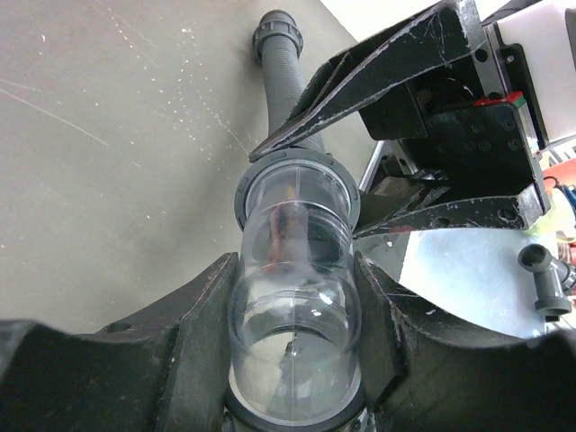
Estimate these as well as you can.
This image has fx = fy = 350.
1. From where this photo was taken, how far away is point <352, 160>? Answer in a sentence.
The depth is 54.1 centimetres.
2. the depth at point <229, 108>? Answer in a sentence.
The depth is 43.4 centimetres.
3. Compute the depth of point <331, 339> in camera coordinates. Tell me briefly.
10.7 centimetres, roughly.
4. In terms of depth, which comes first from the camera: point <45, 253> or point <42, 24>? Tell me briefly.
Should be point <45, 253>.
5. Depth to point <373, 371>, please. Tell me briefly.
9.2 centimetres.
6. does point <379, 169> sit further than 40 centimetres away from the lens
yep
